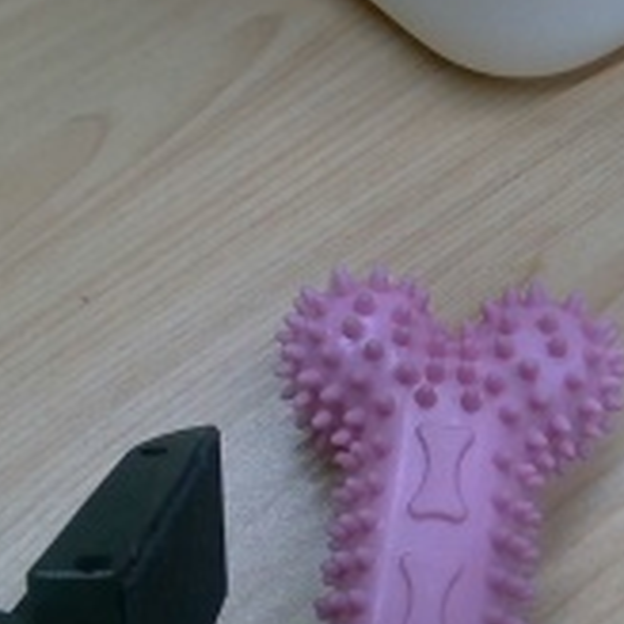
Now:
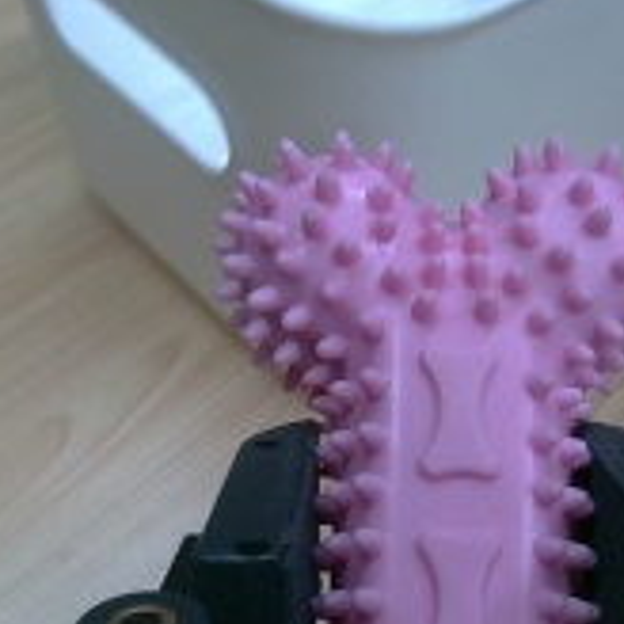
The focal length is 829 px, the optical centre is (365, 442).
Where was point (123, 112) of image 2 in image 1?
out of view
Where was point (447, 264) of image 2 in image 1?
moved
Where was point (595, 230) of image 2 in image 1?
moved
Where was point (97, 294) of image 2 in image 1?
out of view
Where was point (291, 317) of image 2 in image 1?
moved
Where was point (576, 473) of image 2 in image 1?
on the gripper
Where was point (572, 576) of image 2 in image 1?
on the gripper
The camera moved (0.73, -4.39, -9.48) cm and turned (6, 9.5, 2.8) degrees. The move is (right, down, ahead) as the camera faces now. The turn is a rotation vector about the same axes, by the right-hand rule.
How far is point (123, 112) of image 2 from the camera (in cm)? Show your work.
In image 1: out of view, so can't triangulate
Depth by eye ≈ 24.2 cm
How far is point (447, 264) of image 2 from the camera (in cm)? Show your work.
In image 1: it moved, so can't triangulate
Depth by eye ≈ 8.8 cm
